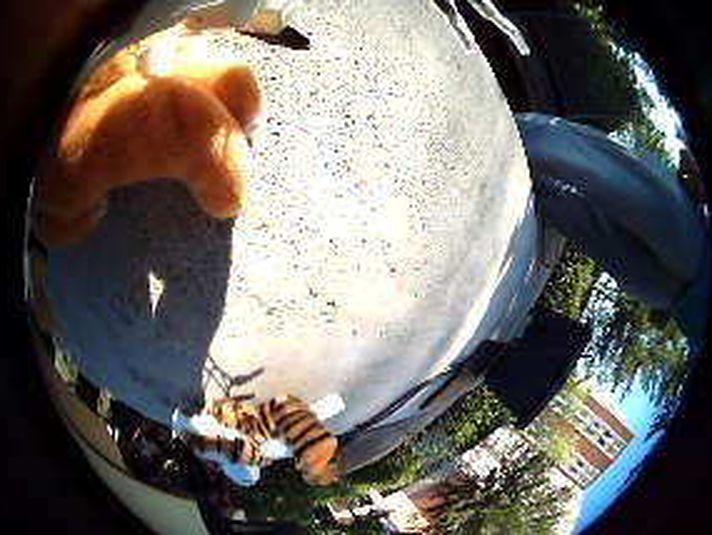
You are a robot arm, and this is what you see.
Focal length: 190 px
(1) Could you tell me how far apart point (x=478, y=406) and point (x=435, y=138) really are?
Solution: It's about 188.9 inches.
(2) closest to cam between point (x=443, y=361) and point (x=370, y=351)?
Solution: The nearer one is point (x=370, y=351).
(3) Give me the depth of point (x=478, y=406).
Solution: I'd estimate 114.1 inches.
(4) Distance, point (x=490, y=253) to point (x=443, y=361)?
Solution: Roughly 8.0 inches.
